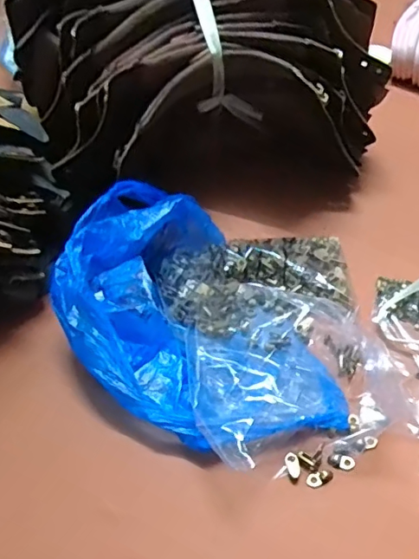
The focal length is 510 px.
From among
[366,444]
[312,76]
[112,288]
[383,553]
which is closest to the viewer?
[383,553]

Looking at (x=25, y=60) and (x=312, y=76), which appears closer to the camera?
(x=312, y=76)

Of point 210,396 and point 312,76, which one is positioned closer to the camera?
point 210,396

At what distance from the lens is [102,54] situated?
48.4 centimetres

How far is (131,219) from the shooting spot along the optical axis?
17.09 inches

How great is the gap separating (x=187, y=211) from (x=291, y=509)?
0.26 meters

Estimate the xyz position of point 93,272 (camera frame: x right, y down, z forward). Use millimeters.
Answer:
(-84, -1, 406)

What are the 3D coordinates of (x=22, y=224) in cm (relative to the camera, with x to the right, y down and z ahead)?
(-14.0, -3.7, 43.2)

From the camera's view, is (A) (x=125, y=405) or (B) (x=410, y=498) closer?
(B) (x=410, y=498)

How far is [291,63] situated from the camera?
44.6 centimetres

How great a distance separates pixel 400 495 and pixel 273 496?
0.09 meters

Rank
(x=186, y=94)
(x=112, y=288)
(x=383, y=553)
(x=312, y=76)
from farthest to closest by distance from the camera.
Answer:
(x=186, y=94) > (x=312, y=76) > (x=112, y=288) > (x=383, y=553)

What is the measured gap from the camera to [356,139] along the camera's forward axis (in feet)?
1.70

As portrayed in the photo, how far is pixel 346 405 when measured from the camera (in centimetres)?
35.6

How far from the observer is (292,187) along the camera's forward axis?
0.65m

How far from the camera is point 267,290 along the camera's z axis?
1.416 ft

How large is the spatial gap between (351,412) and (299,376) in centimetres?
4.8

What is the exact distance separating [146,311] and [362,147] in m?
0.29

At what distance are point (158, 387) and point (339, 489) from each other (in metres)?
0.14

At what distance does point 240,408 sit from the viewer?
354 millimetres

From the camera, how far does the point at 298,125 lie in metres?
0.60

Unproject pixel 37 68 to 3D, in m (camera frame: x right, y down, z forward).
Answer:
(-0.139, -0.168, 0.495)

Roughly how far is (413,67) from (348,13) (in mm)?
217
